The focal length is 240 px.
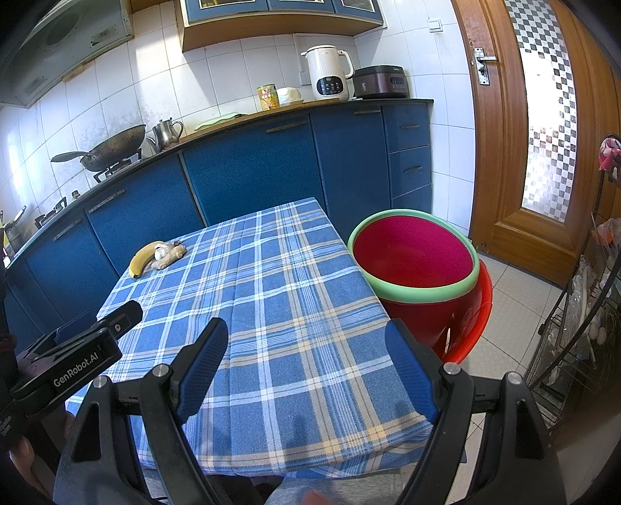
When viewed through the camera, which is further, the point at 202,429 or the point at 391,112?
the point at 391,112

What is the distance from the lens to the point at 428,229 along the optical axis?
1.526 feet

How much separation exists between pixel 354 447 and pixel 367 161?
40.55 inches

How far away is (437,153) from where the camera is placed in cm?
113.7

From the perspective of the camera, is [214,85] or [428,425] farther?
[214,85]

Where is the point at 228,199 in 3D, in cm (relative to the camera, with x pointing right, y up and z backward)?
(-27.0, 19.4, -75.7)

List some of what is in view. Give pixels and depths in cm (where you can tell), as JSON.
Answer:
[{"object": "wooden door", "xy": [543, 136]}, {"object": "blue plaid tablecloth", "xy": [272, 311], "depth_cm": 30.3}, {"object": "garlic bulb", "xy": [161, 253], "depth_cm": 48.3}, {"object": "yellow banana", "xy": [143, 258], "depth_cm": 49.7}, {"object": "wire rack", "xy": [578, 311]}]

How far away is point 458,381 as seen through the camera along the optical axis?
6.3cm

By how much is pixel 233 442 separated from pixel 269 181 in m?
0.777

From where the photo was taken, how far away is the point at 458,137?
97.1 centimetres

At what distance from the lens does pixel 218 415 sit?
189 mm

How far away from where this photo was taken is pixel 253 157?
0.735m

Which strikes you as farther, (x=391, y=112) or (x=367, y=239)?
(x=391, y=112)

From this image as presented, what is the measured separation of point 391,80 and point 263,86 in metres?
0.713

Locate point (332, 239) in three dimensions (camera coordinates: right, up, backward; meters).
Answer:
(0.041, 0.031, -0.420)

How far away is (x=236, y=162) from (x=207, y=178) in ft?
0.352

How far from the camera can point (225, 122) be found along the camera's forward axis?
64.0cm

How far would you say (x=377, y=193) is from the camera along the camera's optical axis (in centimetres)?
107.8
